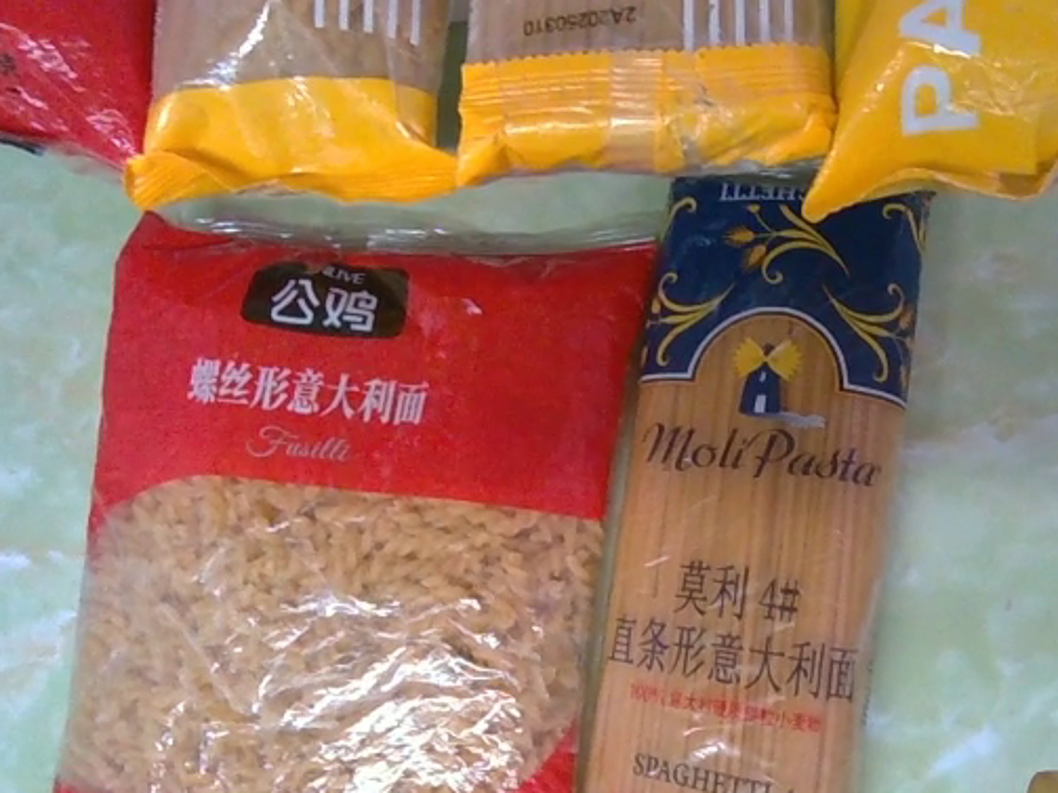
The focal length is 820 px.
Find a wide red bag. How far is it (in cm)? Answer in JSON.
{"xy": [354, 459], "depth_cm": 24.0}
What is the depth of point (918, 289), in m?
0.237
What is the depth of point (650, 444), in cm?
24.1
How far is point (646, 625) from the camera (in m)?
0.233
